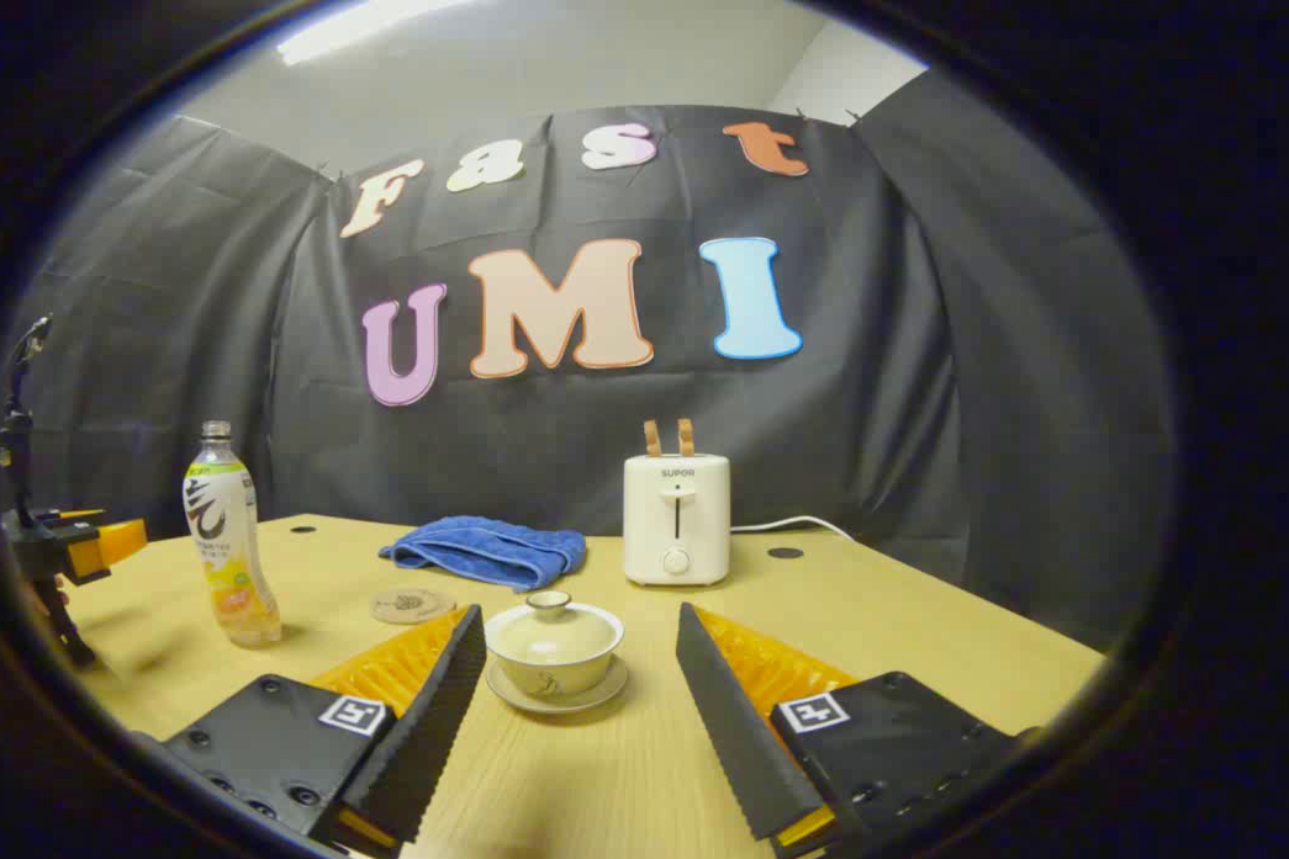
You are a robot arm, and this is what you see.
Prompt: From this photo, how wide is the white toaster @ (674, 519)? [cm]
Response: 13.3 cm

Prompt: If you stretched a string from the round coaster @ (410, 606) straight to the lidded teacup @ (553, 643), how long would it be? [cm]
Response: The distance is about 25.1 cm.

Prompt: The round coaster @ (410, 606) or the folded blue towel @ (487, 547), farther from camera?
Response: The folded blue towel is further away.

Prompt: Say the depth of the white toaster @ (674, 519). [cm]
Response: I'd estimate 46.8 cm.

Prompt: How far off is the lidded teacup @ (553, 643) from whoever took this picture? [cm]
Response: Roughly 21.9 cm from the viewpoint.

